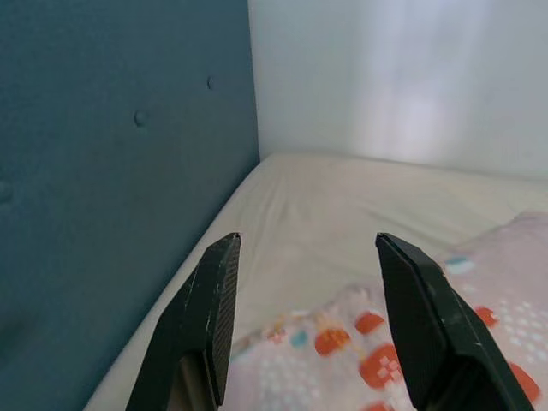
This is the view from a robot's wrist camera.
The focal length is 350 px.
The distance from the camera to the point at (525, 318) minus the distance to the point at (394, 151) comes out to -57.8 cm.
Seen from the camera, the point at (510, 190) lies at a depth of 79.5 cm.
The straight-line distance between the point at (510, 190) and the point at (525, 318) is 59.8 cm.
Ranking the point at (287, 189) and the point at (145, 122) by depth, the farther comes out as the point at (287, 189).
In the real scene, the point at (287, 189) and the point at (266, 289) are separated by 29.7 cm, point to point.
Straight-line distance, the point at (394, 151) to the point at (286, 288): 49.7 cm.
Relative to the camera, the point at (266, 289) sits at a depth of 58.0 cm.
